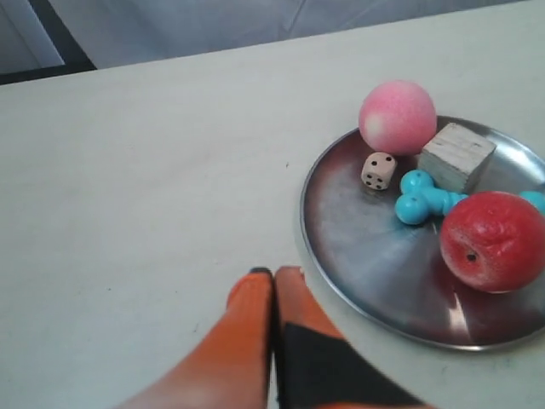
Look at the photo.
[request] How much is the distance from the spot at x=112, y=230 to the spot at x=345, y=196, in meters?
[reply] ~0.245 m
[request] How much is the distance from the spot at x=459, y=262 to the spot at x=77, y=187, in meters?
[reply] ~0.402 m
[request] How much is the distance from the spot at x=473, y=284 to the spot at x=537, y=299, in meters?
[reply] ~0.064 m
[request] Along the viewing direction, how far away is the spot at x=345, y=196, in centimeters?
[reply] I'd say 43.8 cm.
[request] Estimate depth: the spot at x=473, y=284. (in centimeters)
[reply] 34.0 cm, roughly.
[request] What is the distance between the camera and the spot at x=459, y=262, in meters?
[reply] Approximately 0.341 m.
